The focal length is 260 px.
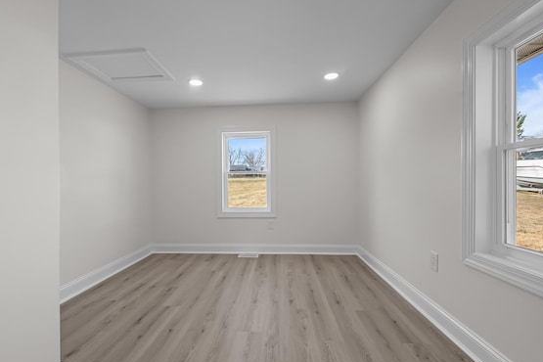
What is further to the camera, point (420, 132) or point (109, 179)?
point (109, 179)

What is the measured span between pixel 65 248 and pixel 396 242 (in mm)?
3445

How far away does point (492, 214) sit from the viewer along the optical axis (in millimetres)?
1741

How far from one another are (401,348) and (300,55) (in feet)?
8.50

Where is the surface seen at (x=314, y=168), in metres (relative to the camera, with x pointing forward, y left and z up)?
(4.13, -0.67, 0.19)

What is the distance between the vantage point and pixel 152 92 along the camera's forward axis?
11.3 feet

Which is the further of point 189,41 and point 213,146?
point 213,146

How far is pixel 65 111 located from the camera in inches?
98.0

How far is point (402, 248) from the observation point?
268 cm

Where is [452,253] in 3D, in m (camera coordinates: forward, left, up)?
(1.92, -1.30, -0.53)

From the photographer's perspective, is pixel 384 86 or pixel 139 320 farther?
pixel 384 86

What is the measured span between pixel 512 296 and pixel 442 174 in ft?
2.97

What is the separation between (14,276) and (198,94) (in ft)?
9.82

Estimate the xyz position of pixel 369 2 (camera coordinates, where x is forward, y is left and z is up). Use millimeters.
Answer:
(1870, -684, 1264)

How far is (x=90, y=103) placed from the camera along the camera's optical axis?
2.85 meters

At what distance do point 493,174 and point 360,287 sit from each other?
66.2 inches

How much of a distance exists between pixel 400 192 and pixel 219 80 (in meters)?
2.43

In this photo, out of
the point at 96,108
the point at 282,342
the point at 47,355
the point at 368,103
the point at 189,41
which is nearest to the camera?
the point at 47,355

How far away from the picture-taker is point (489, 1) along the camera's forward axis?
1.61 metres

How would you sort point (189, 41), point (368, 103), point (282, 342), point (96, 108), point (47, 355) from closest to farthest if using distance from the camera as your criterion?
point (47, 355)
point (282, 342)
point (189, 41)
point (96, 108)
point (368, 103)

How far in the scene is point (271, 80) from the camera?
10.4 feet

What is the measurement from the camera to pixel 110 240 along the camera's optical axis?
315 cm

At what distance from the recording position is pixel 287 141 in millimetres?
4142
